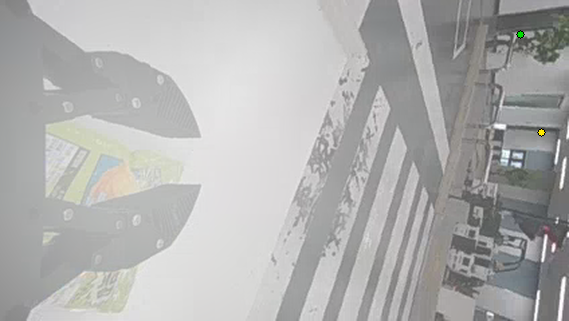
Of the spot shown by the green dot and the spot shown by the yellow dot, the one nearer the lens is the spot shown by the green dot.
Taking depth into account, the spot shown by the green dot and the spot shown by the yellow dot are 663 centimetres apart.
